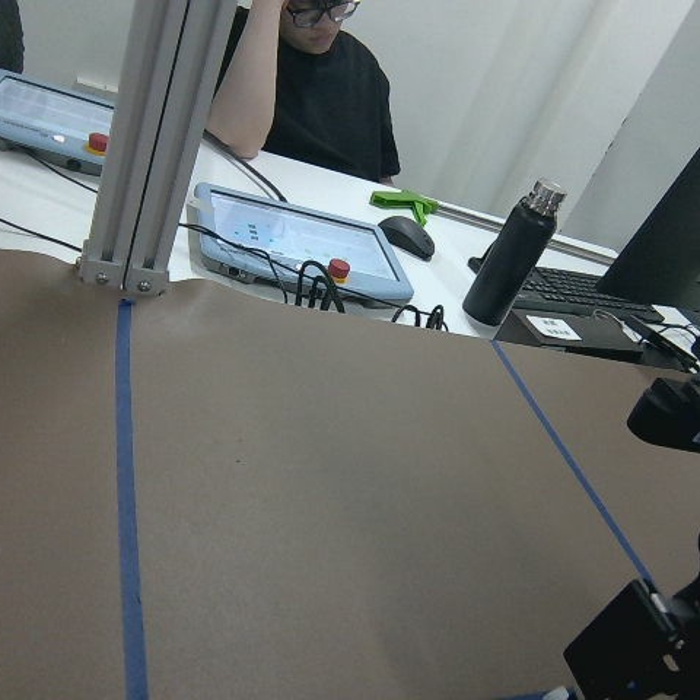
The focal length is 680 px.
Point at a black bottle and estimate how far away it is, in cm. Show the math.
Pixel: (530, 226)
Edges: (475, 319), (554, 184)
Size in pixels = √((554 - 475)² + (319 - 184)²) = 156 px
Real size ≈ 23.1 cm
Distance from the camera = focal length × real size / size in pixels = 680 × 23.1 / 156 = 100.7 cm
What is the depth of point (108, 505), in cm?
40.0
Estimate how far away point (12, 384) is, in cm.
44.4
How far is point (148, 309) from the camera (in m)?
0.56
